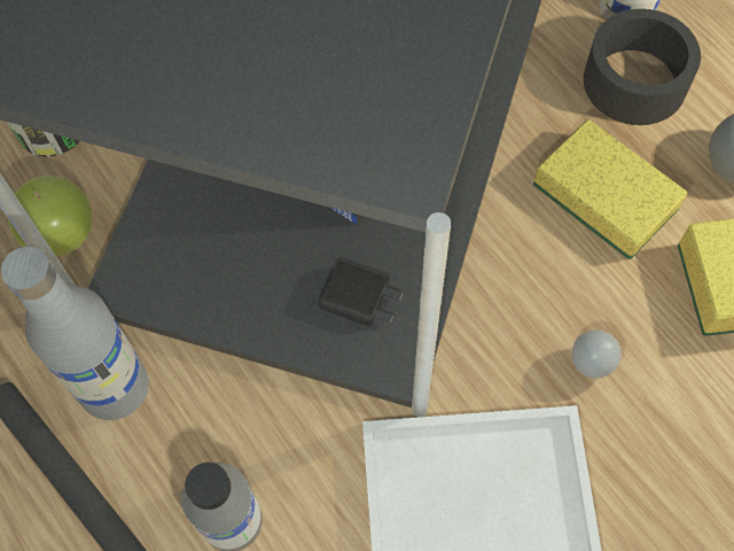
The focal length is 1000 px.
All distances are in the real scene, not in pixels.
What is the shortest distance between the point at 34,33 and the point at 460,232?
1.370 feet

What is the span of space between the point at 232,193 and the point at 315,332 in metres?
0.156

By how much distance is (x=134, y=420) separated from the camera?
83.2 cm

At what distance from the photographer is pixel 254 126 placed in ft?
1.845

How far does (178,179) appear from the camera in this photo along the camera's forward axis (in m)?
0.912

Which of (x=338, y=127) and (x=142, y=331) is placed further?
(x=142, y=331)

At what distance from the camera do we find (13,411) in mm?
810

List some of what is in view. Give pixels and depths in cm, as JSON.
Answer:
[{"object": "ball", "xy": [595, 354], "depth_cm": 81.0}, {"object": "sponge", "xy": [729, 277], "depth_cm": 83.4}, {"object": "bottle", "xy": [221, 506], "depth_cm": 69.3}]

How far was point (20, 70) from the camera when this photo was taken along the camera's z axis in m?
0.581

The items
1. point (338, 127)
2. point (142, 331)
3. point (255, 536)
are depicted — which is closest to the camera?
point (338, 127)

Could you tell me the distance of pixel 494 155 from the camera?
0.923m

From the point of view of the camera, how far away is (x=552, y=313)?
2.842ft

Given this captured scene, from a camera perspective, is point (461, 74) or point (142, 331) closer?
point (461, 74)

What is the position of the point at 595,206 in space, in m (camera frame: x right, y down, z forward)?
(0.199, -0.060, 0.875)

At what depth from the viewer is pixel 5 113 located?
57.5 cm

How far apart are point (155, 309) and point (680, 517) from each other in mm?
462

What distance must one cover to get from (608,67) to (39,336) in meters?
0.551

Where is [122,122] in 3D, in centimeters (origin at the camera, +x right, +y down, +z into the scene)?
(-13.8, -8.6, 56.5)
